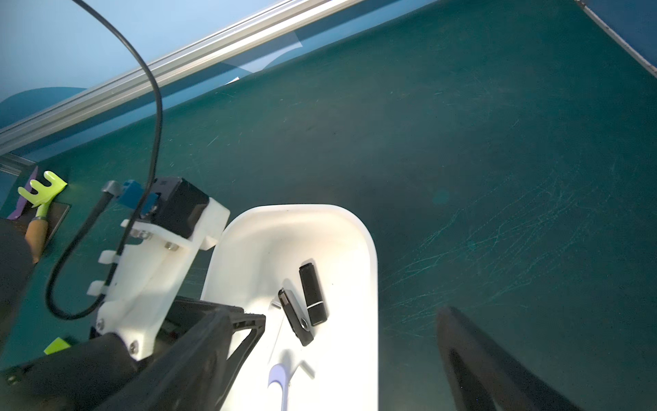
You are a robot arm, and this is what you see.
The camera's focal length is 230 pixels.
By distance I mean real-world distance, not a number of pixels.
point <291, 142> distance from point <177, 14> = 295 mm.
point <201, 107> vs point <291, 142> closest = Point <291, 142>.
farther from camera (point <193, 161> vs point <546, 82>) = Point <193, 161>.
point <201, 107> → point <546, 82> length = 554 mm.
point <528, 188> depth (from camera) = 240 mm.
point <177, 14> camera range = 392 mm.
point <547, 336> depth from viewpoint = 192 mm.
